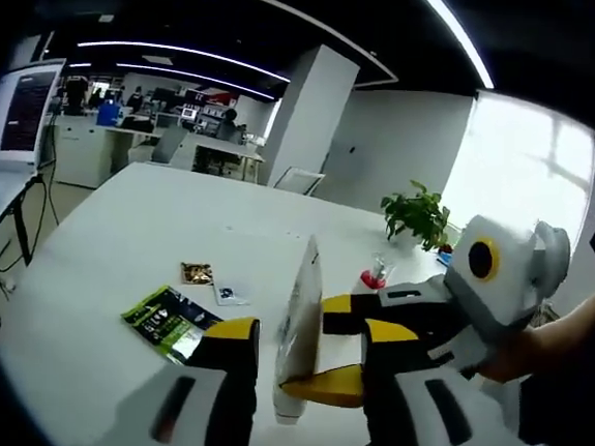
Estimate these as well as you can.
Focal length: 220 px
Any idea how far point (265, 321) is from point (419, 162) in m? Format: JSON -> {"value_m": 2.81}
Please tell me the depth of point (494, 281) as seen from the camera. (in m) Format: JSON -> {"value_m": 0.08}
I'm trying to tell which is farther from the camera, point (265, 321) or point (346, 121). Format: JSON -> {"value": "point (346, 121)"}
Looking at this photo, is point (384, 175) or point (172, 207) farther from where the picture was taken? Format: JSON -> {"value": "point (384, 175)"}
From where this photo was taken, how far away is point (339, 199) in m? Format: JSON -> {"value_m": 3.58}
